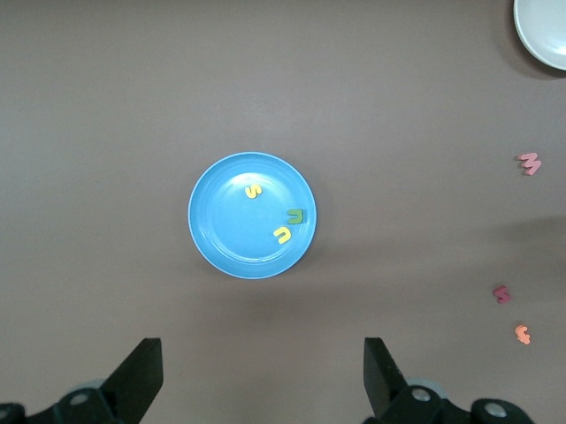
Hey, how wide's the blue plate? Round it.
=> About 8 in
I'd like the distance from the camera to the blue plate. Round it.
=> About 21 in
